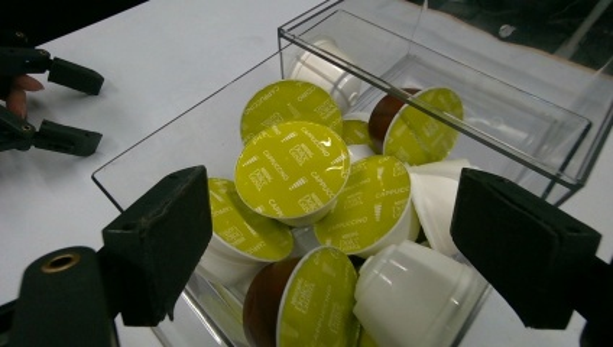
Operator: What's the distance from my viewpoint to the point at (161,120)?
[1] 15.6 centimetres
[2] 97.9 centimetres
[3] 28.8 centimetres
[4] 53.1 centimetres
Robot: 3
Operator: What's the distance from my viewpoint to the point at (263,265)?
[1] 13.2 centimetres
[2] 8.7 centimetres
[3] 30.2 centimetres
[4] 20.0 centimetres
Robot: 1
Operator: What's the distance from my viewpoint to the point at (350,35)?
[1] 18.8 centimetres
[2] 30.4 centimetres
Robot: 1
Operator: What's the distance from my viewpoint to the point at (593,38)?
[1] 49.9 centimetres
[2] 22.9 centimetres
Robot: 2
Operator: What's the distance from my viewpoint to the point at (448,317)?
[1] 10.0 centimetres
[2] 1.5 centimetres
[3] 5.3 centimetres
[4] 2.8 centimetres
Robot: 1
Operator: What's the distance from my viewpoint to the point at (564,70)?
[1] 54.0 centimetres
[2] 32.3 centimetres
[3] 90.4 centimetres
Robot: 2
